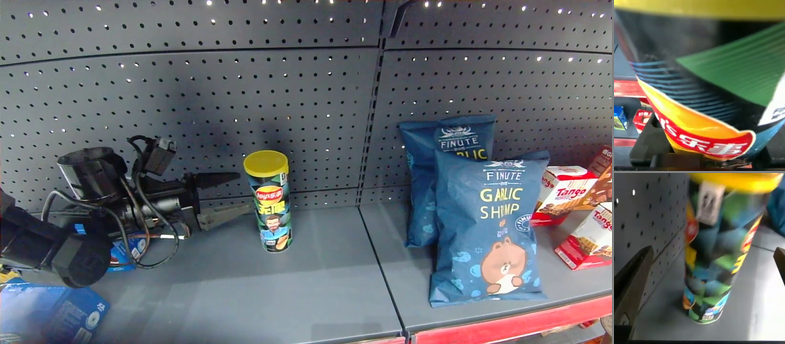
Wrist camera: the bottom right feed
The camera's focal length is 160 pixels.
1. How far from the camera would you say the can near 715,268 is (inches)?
Roughly 6.0 in.
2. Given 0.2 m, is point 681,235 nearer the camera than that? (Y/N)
N
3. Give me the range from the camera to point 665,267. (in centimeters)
About 28.6 cm from the camera.
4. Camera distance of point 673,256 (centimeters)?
Point 673,256 sits about 30.6 cm away.
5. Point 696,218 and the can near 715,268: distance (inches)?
roughly 2.0 in
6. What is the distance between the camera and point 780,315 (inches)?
About 9.5 in.
